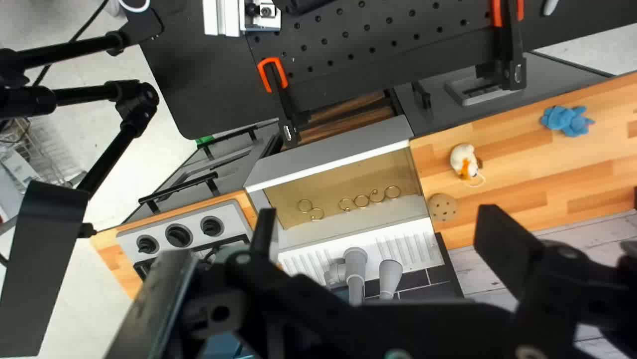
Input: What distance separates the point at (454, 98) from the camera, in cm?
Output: approx. 75.2 cm
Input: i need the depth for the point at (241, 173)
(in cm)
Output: approx. 83.6 cm
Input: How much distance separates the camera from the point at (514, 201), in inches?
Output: approx. 25.8 in
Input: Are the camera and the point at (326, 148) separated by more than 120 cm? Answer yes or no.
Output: no
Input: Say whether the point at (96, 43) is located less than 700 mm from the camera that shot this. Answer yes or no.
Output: yes
